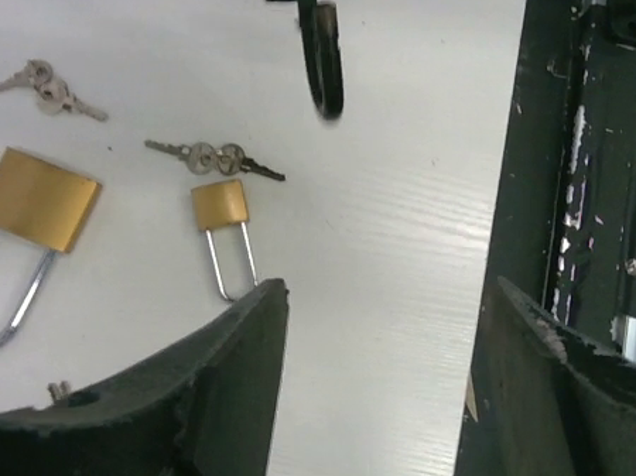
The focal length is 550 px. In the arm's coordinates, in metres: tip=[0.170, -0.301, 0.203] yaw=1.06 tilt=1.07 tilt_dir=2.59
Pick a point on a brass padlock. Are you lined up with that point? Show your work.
Brass padlock: at (37, 201)
Going straight down, the gripper lands at: (367, 309)
Gap right in the image ≈ -0.188 m
Gap up in the image ≈ 0.062 m
Image right, in the arm's axes = (cos(yaw), sin(yaw)) = (cos(1.06), sin(1.06)) = (0.489, 0.872)
Image up, in the arm's axes = (-sin(yaw), cos(yaw)) = (-0.872, 0.489)
Move = gap right × image right + gap up × image up = -0.188 × (0.489, 0.872) + 0.062 × (-0.872, 0.489) = (-0.146, -0.134) m
Target = tip + move = (0.170, -0.301) + (-0.146, -0.134) = (0.024, -0.435) m
Distance to move = √((-0.146)² + (-0.134)²) = 0.198 m
Lined up (within 0.02 m)? 0.198 ≥ 0.02, so no
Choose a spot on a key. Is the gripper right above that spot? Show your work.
Key: at (37, 71)
Going straight down, the gripper lands at: (367, 309)
Gap right in the image ≈ -0.203 m
Gap up in the image ≈ 0.145 m
Image right, in the arm's axes = (cos(yaw), sin(yaw)) = (cos(1.06), sin(1.06)) = (0.489, 0.872)
Image up, in the arm's axes = (-sin(yaw), cos(yaw)) = (-0.872, 0.489)
Move = gap right × image right + gap up × image up = -0.203 × (0.489, 0.872) + 0.145 × (-0.872, 0.489) = (-0.226, -0.106) m
Target = tip + move = (0.170, -0.301) + (-0.226, -0.106) = (-0.056, -0.407) m
Distance to move = √((-0.226)² + (-0.106)²) = 0.250 m
Lined up (within 0.02 m)? 0.250 ≥ 0.02, so no
